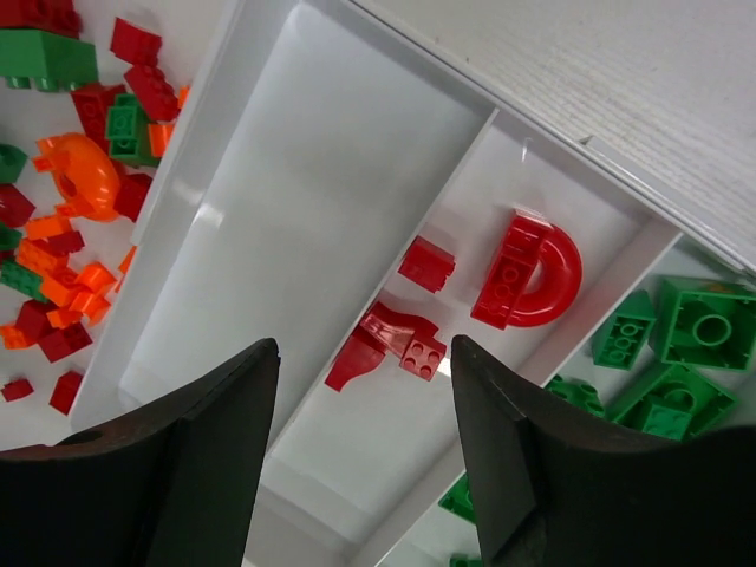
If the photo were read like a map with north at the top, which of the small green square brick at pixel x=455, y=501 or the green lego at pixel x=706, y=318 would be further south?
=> the small green square brick
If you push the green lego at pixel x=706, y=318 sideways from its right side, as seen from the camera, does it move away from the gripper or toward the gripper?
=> toward the gripper
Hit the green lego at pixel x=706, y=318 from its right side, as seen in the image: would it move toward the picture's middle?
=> yes
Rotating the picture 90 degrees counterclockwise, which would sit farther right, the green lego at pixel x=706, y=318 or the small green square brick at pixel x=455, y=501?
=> the small green square brick
